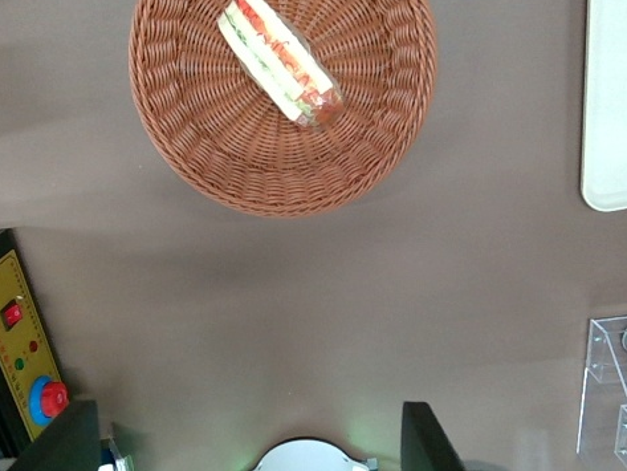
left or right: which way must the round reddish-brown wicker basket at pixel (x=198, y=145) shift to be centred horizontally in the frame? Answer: Right.
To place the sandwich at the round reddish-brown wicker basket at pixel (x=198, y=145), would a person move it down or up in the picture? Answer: Down.
